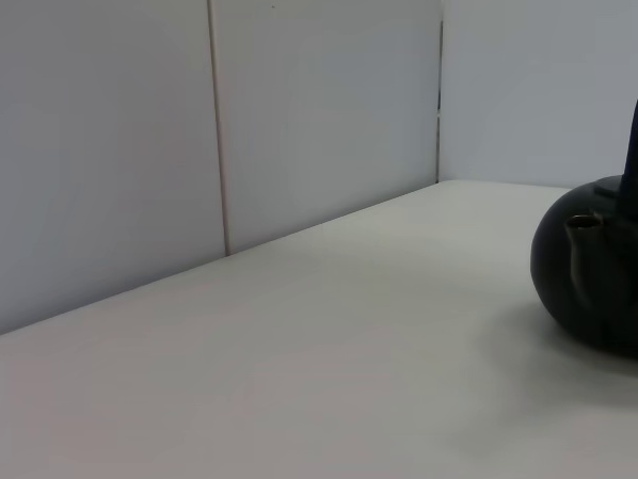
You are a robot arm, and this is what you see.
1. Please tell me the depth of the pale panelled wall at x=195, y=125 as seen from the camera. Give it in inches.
Approximately 20.7 inches.
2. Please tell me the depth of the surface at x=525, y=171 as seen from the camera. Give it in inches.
Approximately 32.5 inches.
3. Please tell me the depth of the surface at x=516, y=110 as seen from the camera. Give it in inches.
Approximately 31.9 inches.
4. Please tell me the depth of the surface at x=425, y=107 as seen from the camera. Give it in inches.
Approximately 32.7 inches.
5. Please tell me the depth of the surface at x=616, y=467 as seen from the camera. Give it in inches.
Approximately 10.5 inches.
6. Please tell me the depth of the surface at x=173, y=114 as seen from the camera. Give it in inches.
Approximately 20.0 inches.
